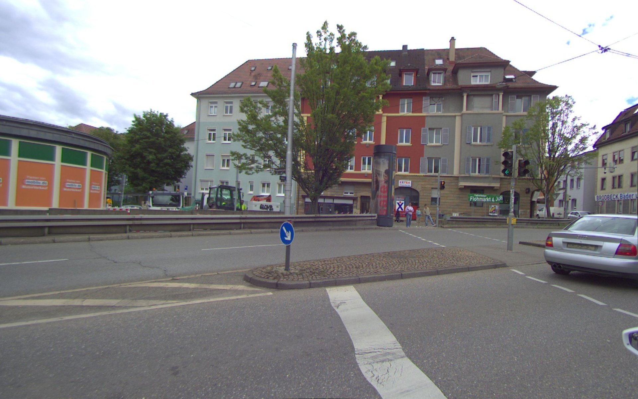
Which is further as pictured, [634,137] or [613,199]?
[613,199]

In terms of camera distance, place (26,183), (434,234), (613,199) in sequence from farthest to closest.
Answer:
1. (613,199)
2. (434,234)
3. (26,183)

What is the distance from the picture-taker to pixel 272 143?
1792cm

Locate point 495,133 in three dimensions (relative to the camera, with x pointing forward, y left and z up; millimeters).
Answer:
(34818, -18532, 7017)

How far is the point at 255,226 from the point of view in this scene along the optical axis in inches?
556

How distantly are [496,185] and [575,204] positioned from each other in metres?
28.3

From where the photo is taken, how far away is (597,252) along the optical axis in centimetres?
577

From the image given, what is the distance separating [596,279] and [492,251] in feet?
11.0

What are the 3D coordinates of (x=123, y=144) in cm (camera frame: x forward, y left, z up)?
(4041, 2451, 686)

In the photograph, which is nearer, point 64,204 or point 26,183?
point 26,183

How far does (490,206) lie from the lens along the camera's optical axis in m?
35.1

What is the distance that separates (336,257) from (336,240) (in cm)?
441

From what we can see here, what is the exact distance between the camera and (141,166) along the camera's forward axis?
4245 centimetres

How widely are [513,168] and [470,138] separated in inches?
1055

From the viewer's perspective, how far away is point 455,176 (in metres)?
36.2

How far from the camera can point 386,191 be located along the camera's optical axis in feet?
65.4

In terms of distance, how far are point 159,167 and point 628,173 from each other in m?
60.4

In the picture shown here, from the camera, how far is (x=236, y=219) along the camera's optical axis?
13.9 m

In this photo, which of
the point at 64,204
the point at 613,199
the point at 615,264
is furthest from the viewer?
the point at 613,199

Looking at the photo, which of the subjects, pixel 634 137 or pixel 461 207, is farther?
pixel 634 137

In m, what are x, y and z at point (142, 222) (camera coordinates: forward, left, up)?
(11.56, 6.32, -0.71)

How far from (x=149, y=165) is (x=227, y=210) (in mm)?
34226

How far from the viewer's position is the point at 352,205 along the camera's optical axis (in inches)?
1513
